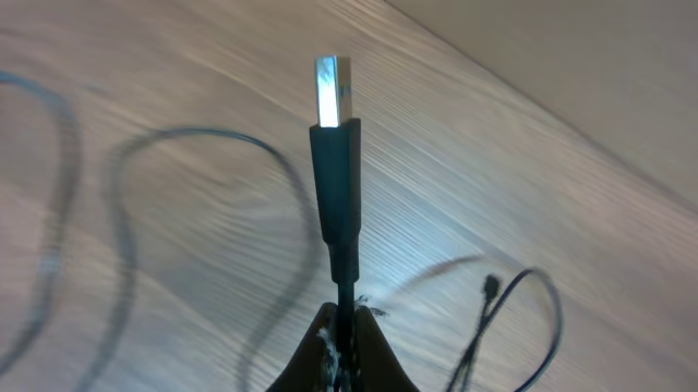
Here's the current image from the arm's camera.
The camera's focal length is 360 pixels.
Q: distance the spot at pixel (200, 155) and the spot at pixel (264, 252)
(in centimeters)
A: 11.6 centimeters
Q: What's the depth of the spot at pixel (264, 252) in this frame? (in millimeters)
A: 347 millimeters
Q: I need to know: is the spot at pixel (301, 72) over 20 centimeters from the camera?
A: Yes
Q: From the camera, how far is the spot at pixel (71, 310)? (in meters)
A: 0.324 meters
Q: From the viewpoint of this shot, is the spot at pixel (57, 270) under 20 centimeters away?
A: No
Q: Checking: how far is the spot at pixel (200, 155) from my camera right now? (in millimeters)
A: 352 millimeters
